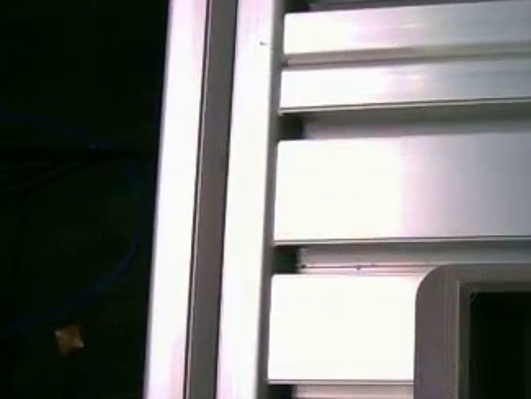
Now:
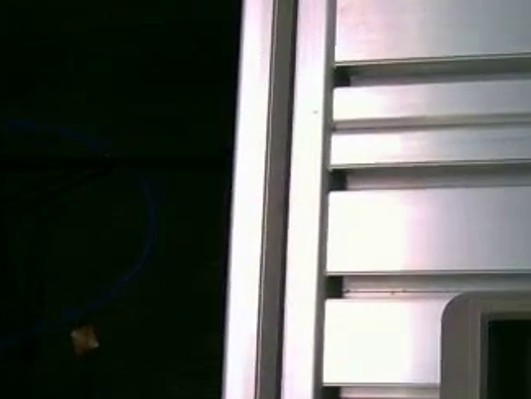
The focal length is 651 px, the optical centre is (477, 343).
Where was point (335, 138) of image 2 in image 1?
[287, 75]
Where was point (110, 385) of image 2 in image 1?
[95, 385]
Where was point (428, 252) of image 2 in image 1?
[401, 215]
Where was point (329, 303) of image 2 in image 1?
[277, 279]
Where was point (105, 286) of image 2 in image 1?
[90, 283]
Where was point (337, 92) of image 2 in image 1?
[289, 19]
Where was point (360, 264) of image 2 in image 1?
[316, 230]
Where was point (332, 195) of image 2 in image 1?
[282, 145]
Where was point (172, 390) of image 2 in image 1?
hidden
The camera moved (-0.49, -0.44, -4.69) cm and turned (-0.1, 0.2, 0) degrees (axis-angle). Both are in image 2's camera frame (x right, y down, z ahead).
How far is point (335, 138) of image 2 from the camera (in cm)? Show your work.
Same point in image 1: (287, 75)
Lens distortion: small
Without the rotation = (287, 75) rotated by (0.1, -0.2, 0) degrees = (284, 73)
Disparity in y = 73 - 138 = -65 px
Pixels from centre = 73 - 343 = -270 px
Depth = (focal length * move down - pixels from centre * move ahead) / disparity = (651 * (-0.44) - (-270) * (-4.69)) / (-65) = (-286.44 - 1266.3) / (-65) = -1552.74 / (-65) = 23.9 cm
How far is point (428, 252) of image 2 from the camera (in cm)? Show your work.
Same point in image 1: (401, 215)
Lens distortion: small
Without the rotation = (401, 215) rotated by (0.1, -0.2, 0) degrees = (399, 214)
Disparity in y = 214 - 252 = -38 px
Pixels from centre = 214 - 343 = -129 px
Depth = (focal length * move down - pixels from centre * move ahead) / disparity = (651 * (-0.44) - (-129) * (-4.69)) / (-38) = (-286.44 - 605.01) / (-38) = -891.45 / (-38) = 23.5 cm
